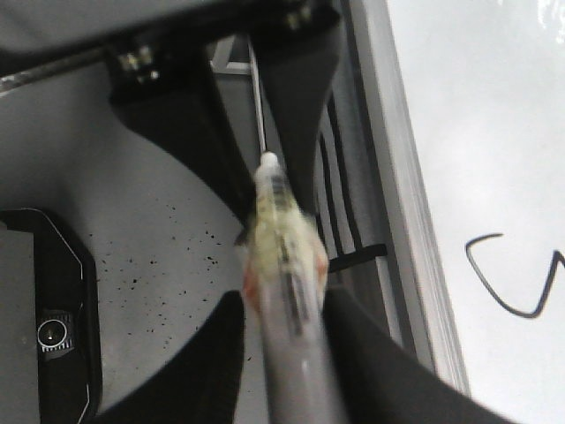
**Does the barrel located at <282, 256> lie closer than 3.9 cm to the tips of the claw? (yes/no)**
yes

